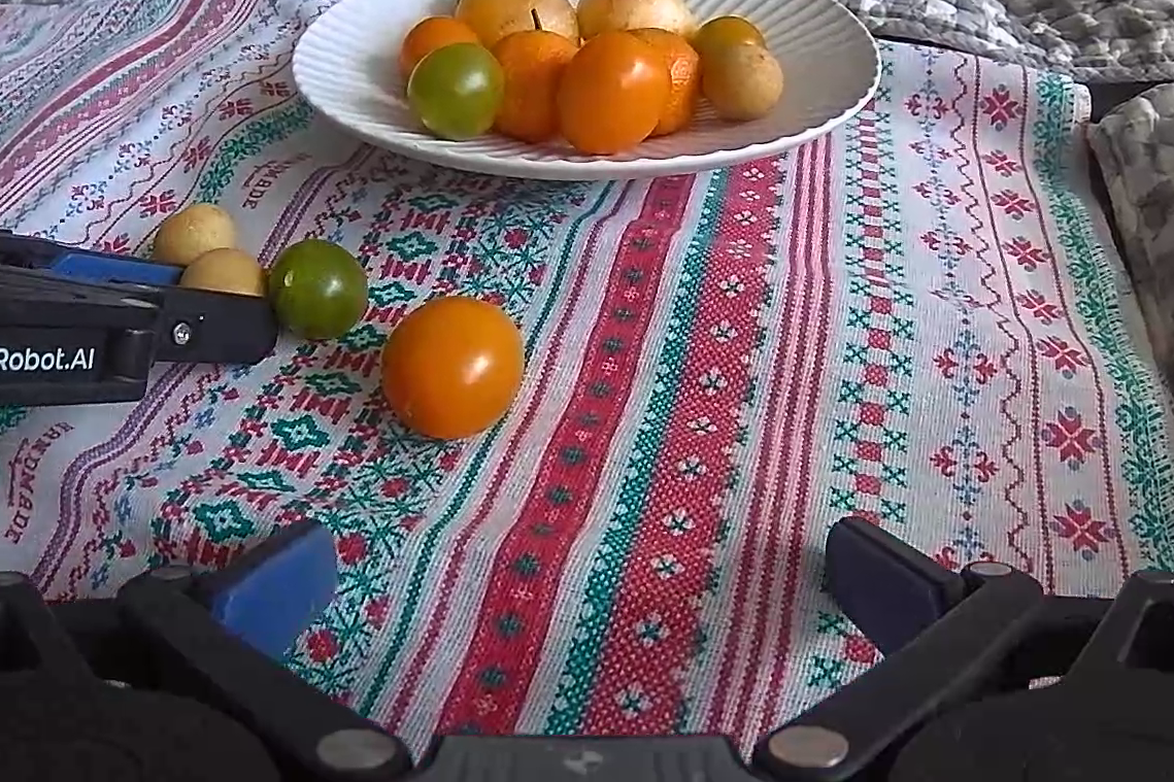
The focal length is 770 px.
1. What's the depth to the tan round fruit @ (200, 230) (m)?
Its depth is about 0.208 metres.
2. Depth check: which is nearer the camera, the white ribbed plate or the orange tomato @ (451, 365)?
It's the orange tomato.
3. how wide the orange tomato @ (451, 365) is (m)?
Maybe 0.034 metres.
